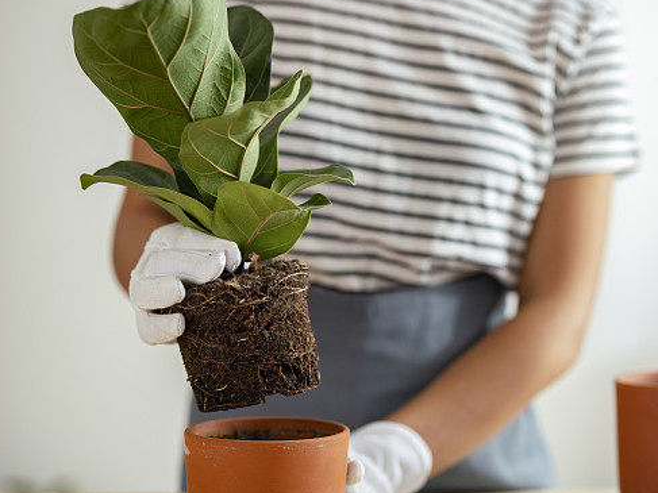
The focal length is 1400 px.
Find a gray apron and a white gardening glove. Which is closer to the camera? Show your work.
Gray apron: pixel (404, 365), depth ~ 143.1 cm
White gardening glove: pixel (381, 492), depth ~ 116.5 cm
Depths: 116.5 < 143.1
Closer to the camera: white gardening glove
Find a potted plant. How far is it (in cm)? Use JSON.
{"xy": [215, 174], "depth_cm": 100.1}
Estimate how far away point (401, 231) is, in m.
1.410
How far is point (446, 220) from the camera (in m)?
1.408
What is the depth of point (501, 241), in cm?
143.5
